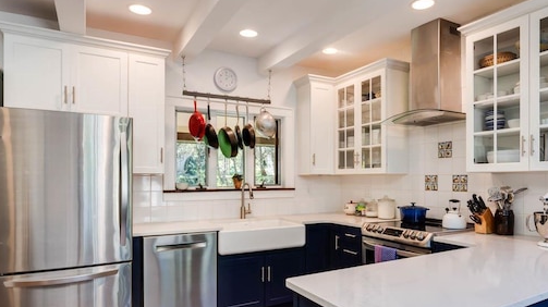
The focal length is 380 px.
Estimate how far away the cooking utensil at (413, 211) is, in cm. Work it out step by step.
Opposite edges: (398, 209), (428, 209)
True size ≈ 26.0 cm
Size in the image = 428 − 398 = 30 px
Distance from the camera = focal length × true size ÷ size in the image = 380 × 26.0 ÷ 30 = 329.3 cm
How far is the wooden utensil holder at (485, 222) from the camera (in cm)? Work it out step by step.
Opposite edges: (487, 207), (487, 234)
True size ≈ 20.1 cm
Size in the image = 234 − 207 = 27 px
Distance from the camera = focal length × true size ÷ size in the image = 380 × 20.1 ÷ 27 = 282.9 cm
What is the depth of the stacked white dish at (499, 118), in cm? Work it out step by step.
Opposite edges: (483, 119), (506, 119)
True size ≈ 15.6 cm
Size in the image = 506 − 483 = 23 px
Distance from the camera = focal length × true size ÷ size in the image = 380 × 15.6 ÷ 23 = 257.7 cm
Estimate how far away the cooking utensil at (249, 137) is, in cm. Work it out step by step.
Opposite edges: (249, 123), (250, 148)
True size ≈ 26.3 cm
Size in the image = √((250 − 249)² + (148 − 123)²) = 25 px
Distance from the camera = focal length × true size ÷ size in the image = 380 × 26.3 ÷ 25 = 399.8 cm
